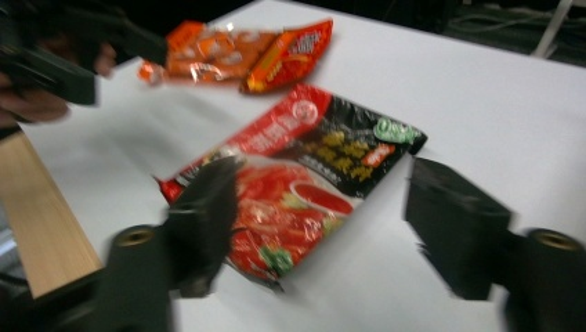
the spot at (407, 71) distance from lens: 15.2 inches
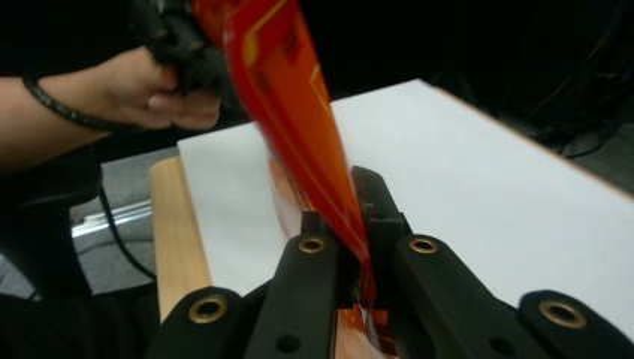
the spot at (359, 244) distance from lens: 3.0 inches
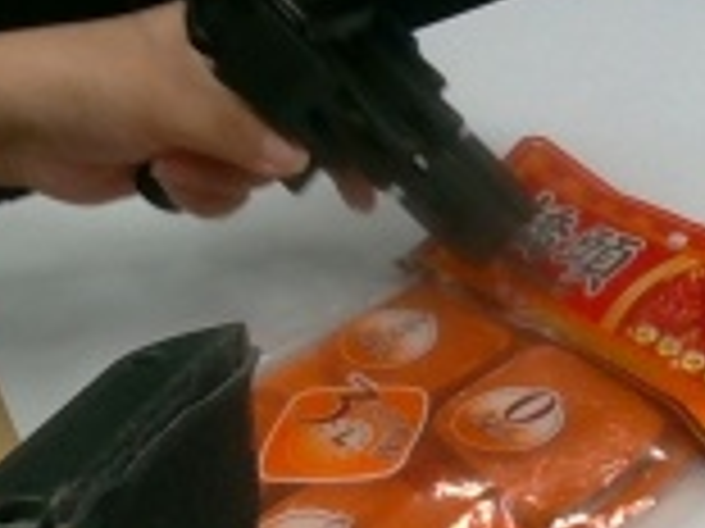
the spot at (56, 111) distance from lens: 15.3 inches
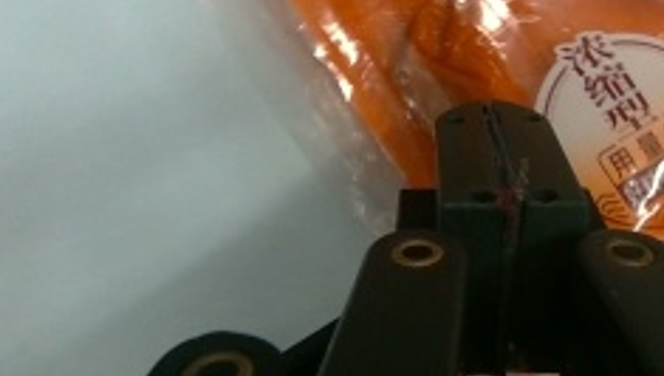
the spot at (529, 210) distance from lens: 2.9 inches
